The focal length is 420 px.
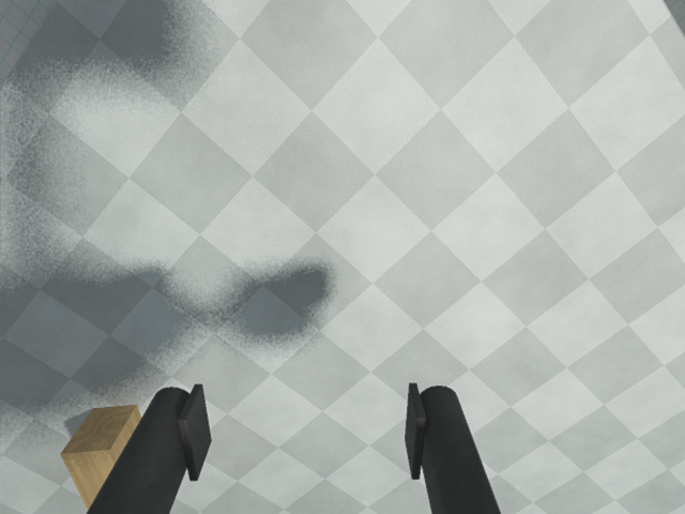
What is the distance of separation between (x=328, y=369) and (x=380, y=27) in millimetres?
198

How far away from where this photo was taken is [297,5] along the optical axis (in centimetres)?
19.2

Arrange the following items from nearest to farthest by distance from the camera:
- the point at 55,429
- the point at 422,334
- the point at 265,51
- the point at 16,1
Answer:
1. the point at 265,51
2. the point at 422,334
3. the point at 55,429
4. the point at 16,1

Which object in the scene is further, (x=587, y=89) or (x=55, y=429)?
(x=55, y=429)

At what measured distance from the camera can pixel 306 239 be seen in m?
0.237

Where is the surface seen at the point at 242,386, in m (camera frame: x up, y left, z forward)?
(-0.085, 0.066, 0.277)

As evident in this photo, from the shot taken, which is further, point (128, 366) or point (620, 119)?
point (128, 366)

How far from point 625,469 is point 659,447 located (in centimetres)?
3.0

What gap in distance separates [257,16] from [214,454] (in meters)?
0.279

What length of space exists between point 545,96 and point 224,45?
159 millimetres

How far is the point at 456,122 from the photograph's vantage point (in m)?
0.214

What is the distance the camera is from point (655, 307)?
0.854 feet

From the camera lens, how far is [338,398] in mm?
283

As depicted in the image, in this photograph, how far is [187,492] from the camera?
0.315 meters

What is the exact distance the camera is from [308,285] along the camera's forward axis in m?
0.249

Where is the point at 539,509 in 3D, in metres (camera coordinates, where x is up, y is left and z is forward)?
(-0.199, -0.156, 0.332)

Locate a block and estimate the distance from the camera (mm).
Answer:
(99, 447), 249 mm

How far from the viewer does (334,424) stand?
292 millimetres
